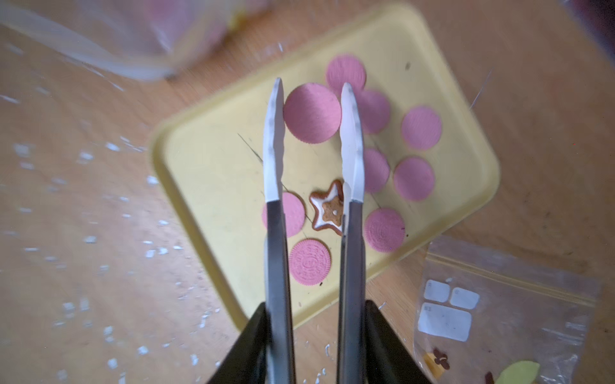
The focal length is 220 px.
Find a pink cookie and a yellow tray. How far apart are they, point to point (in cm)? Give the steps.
Pink cookie: pixel (323, 120), depth ≈ 12.5 cm
Yellow tray: pixel (208, 144), depth ≈ 21.7 cm
Offset in the image plane ≈ 11.1 cm
Depth offset = 21.7 − 12.5 = 9.2 cm
Total distance = √(offset in the image plane² + depth offset²) = √(11.1² + 9.2²) = 14.4 cm
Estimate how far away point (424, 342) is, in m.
0.222
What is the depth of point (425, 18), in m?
0.238
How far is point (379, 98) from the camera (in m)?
0.229
